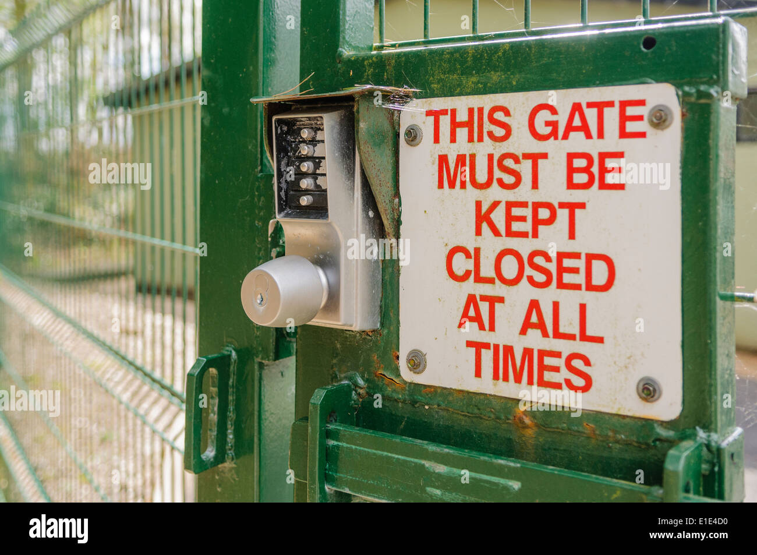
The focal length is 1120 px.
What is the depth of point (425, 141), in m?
0.902
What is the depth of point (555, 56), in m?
0.839
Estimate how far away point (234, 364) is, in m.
1.093
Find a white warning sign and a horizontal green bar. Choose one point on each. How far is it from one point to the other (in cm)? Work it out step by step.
White warning sign: at (545, 247), depth: about 84.6 cm
Horizontal green bar: at (457, 473), depth: about 86.0 cm
Offset in the image plane: about 18.6 cm
Depth offset = 86.0 - 84.6 = 1.4 cm
Distance = sqrt(offset in the image plane^2 + depth offset^2) = sqrt(18.6^2 + 1.4^2) = 18.7 cm
